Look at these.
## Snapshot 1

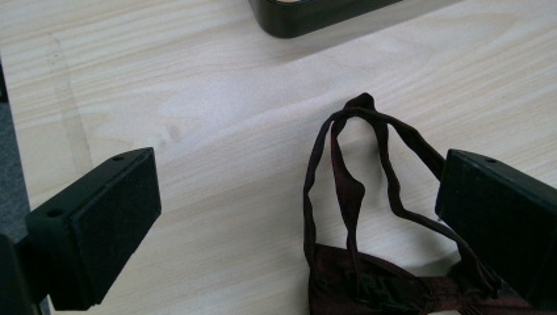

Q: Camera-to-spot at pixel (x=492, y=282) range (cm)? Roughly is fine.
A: 13 cm
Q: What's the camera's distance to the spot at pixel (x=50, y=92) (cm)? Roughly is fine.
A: 16 cm
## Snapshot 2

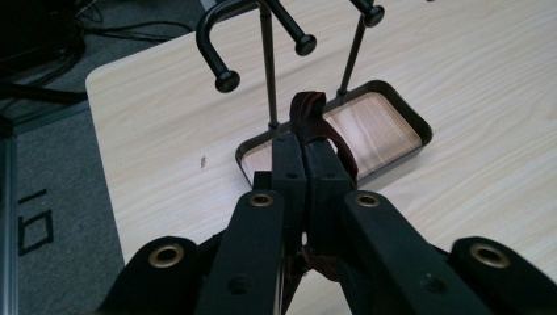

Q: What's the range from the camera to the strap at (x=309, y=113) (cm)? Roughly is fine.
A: 15 cm
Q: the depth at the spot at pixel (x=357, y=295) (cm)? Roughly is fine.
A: 7 cm
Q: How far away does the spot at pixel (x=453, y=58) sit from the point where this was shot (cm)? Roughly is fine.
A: 38 cm
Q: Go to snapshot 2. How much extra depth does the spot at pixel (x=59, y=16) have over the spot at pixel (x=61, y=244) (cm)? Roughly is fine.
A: 30 cm
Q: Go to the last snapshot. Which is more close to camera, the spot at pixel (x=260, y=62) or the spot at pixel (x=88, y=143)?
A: the spot at pixel (x=260, y=62)
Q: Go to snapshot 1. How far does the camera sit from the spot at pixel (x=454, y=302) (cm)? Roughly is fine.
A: 13 cm
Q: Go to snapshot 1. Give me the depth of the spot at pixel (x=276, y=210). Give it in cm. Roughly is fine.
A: 15 cm
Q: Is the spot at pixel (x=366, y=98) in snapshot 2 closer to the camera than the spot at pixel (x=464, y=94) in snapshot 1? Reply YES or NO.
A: NO
